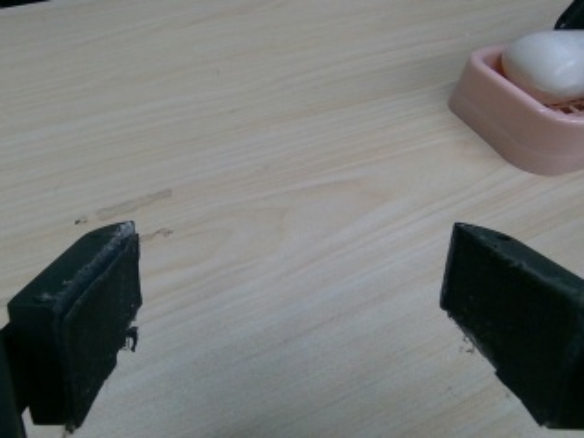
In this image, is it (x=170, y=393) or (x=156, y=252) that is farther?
(x=156, y=252)

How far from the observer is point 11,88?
270 mm

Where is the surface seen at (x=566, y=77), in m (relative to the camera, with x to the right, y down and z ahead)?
(0.144, -0.075, 0.221)

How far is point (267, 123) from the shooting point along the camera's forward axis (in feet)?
0.83

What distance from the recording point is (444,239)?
198 mm

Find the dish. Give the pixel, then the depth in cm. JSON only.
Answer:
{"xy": [528, 137], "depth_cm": 22.4}

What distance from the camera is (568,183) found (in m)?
0.23

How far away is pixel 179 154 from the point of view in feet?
0.75

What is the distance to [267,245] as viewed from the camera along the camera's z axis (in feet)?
0.62

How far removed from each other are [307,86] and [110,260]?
23.2 cm

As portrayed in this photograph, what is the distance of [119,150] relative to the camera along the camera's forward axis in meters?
0.23

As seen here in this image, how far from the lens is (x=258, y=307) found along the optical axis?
0.17m

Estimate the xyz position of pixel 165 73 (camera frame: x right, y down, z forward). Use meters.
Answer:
(-0.094, -0.108, 0.287)

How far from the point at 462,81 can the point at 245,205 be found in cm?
15.8

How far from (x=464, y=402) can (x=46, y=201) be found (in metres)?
0.21

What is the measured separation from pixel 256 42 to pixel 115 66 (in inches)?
4.43

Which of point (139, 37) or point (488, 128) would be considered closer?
point (488, 128)

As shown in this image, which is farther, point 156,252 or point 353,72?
point 353,72
